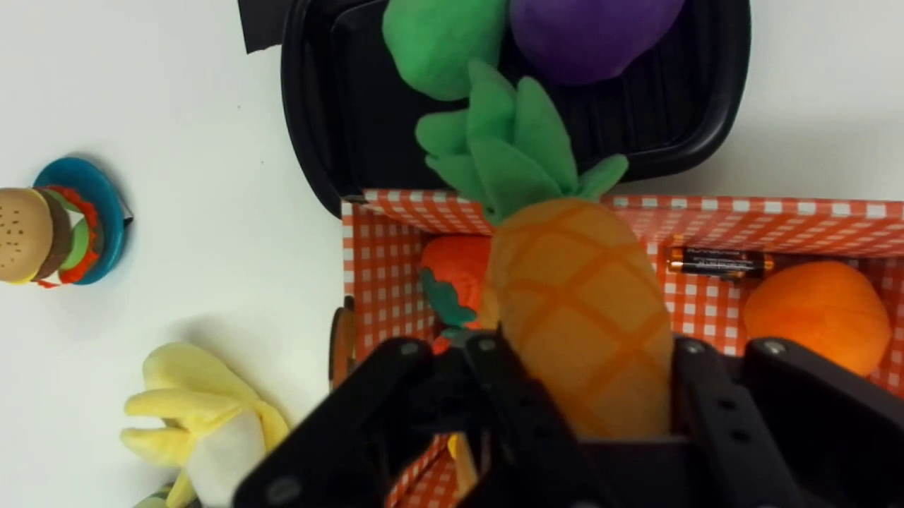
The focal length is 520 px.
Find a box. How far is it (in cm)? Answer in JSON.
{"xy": [393, 219], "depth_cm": 25.7}
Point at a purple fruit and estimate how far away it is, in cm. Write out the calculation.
Pixel: (582, 37)
Opposite edges: (516, 42), (655, 42)
Apparent size = 655 - 516 = 139 px
True size ≈ 6.8 cm
Distance = focal length · true size / apparent size = 520 · 6.8 / 139 = 25.4 cm
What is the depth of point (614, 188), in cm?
30.1
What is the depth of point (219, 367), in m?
0.367
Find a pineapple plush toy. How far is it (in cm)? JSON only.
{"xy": [573, 298], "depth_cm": 13.0}
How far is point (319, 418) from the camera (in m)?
0.102
